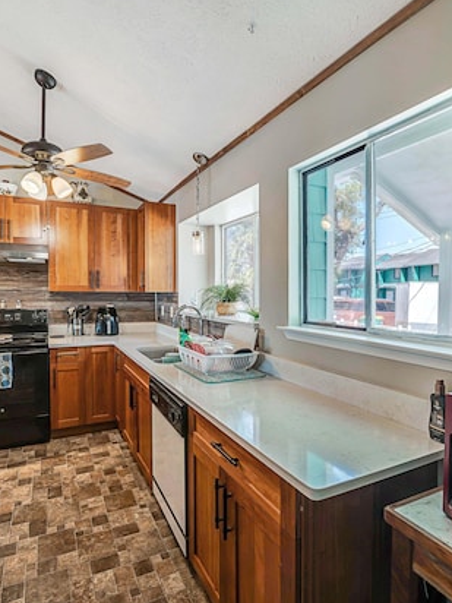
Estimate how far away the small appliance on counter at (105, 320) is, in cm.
369.7
